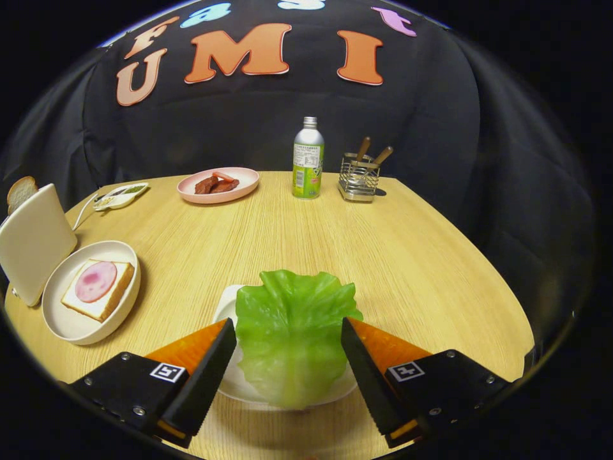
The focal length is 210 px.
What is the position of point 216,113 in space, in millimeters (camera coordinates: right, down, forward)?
(-301, -471, 569)

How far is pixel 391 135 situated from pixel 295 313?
2.373 feet

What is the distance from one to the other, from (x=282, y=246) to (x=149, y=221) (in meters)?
0.295

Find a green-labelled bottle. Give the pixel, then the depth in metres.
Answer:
(308, 160), 0.401 metres

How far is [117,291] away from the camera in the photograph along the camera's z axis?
0.521 feet

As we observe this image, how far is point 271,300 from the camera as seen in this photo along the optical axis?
0.509ft

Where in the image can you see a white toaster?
(32, 239)

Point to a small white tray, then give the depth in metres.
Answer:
(225, 308), 0.188 metres

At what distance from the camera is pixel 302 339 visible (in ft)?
0.435

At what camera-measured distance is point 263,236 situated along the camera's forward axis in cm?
32.9

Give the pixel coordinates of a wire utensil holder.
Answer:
(359, 177)

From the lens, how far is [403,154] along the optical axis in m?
0.661

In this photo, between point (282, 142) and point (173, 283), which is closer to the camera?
point (173, 283)

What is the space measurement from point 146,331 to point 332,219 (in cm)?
35.5

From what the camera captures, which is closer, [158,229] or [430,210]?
[158,229]

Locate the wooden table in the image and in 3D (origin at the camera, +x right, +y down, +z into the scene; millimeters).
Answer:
[387, 255], at (123, 44, 300)

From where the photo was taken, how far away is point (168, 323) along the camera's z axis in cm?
16.6

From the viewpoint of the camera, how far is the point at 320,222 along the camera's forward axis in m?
0.376

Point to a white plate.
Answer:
(68, 319)

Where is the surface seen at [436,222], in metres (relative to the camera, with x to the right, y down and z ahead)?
(0.286, -0.023, 0.396)

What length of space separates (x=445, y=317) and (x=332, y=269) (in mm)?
169

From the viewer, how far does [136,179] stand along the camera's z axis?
0.721 metres
